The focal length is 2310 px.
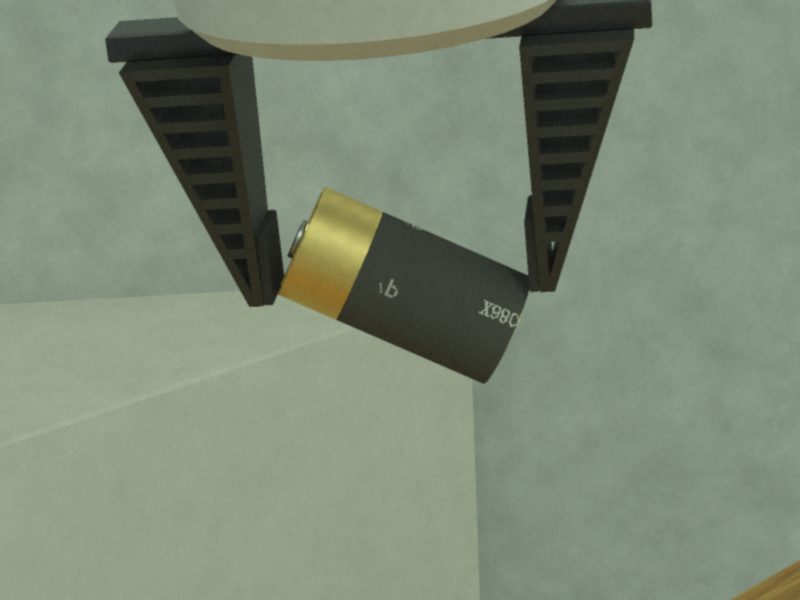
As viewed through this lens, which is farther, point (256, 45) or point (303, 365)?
point (303, 365)

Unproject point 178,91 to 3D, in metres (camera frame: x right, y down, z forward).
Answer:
(-0.047, -0.044, 0.486)

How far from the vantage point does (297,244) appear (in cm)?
50.2

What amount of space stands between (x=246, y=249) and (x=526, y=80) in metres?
0.07

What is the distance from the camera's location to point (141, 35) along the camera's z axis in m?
0.49

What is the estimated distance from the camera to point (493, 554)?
113.76 inches

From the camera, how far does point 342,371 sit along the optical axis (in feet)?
8.51

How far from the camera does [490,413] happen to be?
284.6 cm

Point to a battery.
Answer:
(404, 285)

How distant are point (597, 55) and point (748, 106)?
91.92 inches

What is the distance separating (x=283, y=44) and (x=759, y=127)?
2.39m

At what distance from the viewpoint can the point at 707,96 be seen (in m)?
2.77

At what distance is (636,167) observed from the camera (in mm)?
2786

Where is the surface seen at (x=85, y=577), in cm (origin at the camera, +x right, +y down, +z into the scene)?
(-31.7, 27.9, 232.4)

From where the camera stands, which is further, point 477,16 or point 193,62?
point 193,62

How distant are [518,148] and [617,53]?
230.1 centimetres

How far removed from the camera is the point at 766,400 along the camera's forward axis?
2868 millimetres

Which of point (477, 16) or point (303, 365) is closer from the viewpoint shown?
point (477, 16)
